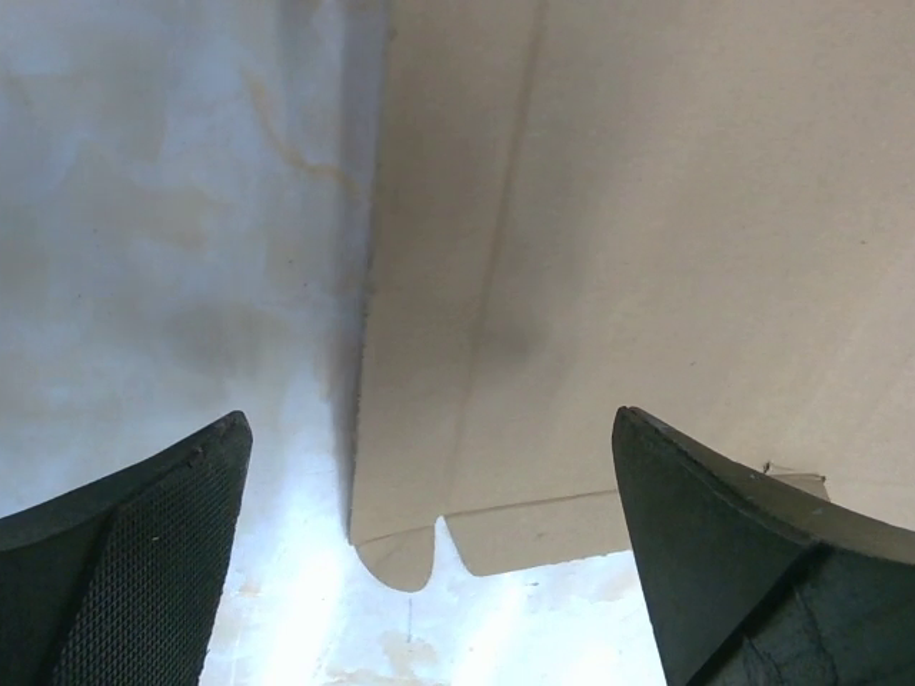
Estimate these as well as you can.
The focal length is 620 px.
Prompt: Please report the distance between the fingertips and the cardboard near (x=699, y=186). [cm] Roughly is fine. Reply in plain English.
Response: Roughly 10 cm.

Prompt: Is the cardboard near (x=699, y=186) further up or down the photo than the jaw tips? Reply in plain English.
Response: The cardboard near (x=699, y=186) is further up in the photo.

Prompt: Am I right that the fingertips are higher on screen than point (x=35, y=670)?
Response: Yes.

